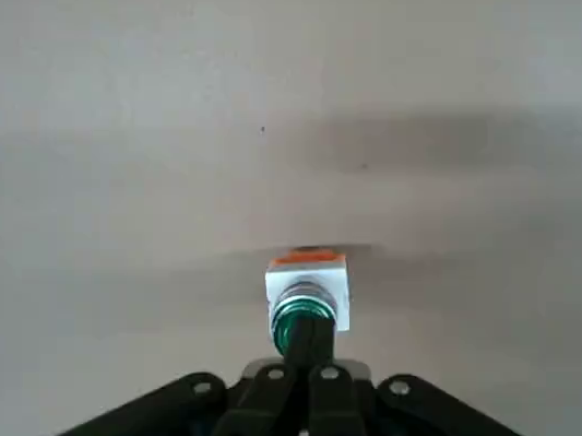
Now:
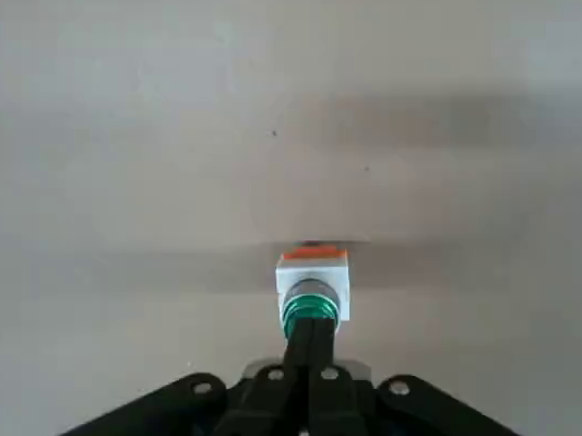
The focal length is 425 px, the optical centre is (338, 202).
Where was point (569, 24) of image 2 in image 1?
[576, 11]
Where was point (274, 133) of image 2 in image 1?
[264, 132]
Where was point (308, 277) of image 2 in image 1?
[302, 279]
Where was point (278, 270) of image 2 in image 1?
[269, 274]
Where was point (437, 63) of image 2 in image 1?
[436, 55]
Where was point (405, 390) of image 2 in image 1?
on the gripper
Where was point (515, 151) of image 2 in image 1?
[523, 147]
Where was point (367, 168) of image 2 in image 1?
[364, 168]
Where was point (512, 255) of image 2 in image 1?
[524, 260]
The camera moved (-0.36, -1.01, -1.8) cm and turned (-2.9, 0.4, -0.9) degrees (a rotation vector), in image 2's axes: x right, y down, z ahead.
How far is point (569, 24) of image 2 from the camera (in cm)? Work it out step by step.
Match in image 1: (576, 11)
Lens distortion: small
Corrected for the turn = (576, 11) rotated by (2.9, -0.4, 0.9) degrees = (581, -11)
Parallax in y = -11 - 24 = -35 px
Pixels from centre = -11 - 202 = -213 px
Depth = (focal length * move down - pixels from centre * move ahead) / parallax = (425 * (-1.01) - (-213) * (-1.8)) / (-35) = (-429.25 - 383.4) / (-35) = -812.65 / (-35) = 23.2 cm
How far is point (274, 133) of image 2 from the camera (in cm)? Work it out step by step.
Match in image 1: (264, 132)
Lens distortion: small
Corrected for the turn = (264, 132) rotated by (2.9, -0.4, 0.9) degrees = (261, 108)
Parallax in y = 108 - 133 = -25 px
Pixels from centre = 108 - 202 = -94 px
Depth = (focal length * move down - pixels from centre * move ahead) / parallax = (425 * (-1.01) - (-94) * (-1.8)) / (-25) = (-429.25 - 169.2) / (-25) = -598.45 / (-25) = 23.9 cm
